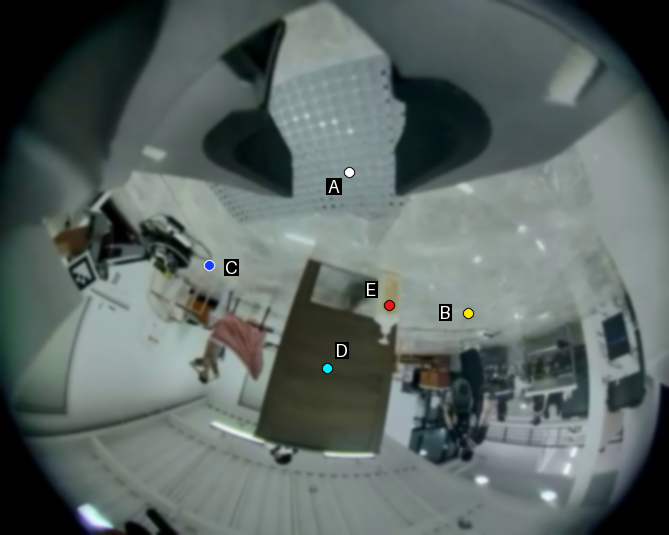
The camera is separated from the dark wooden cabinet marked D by 52.6 cm.
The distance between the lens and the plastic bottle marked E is 60.9 cm.
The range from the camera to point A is 35.9 cm.
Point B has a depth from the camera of 91.8 cm.
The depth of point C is 113.8 cm.
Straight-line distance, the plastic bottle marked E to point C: 141.9 cm.
